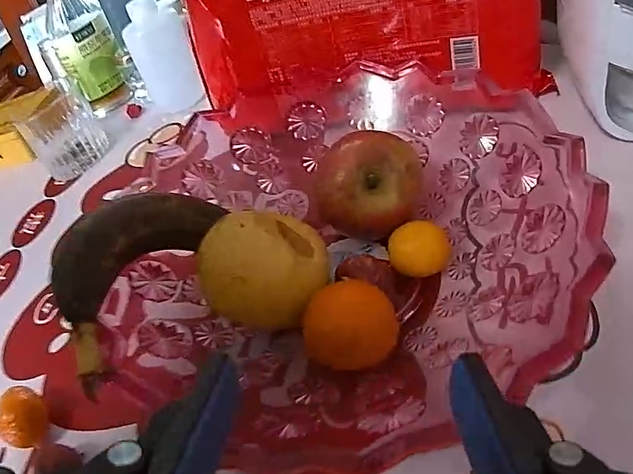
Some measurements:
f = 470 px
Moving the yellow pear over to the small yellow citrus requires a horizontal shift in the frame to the right.
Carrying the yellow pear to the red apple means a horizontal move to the right in the frame.
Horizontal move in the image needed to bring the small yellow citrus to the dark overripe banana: left.
